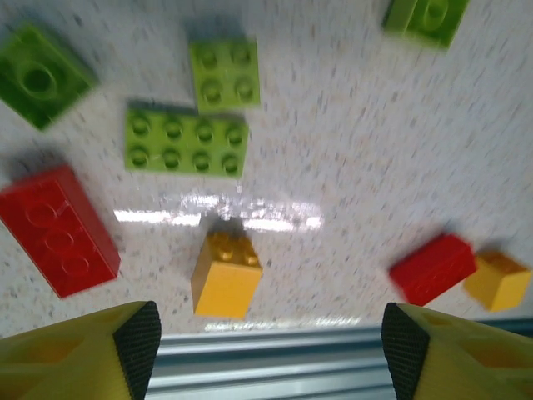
Query: Numbering the items starting from the image's right edge, which gets number 1, the square green brick at (224, 73) or the dark green brick at (37, 77)?
Result: The square green brick
Query: Moving a pointer rightward across the image, is the dark green brick at (37, 77) reached after the square green brick at (224, 73)?
Result: No
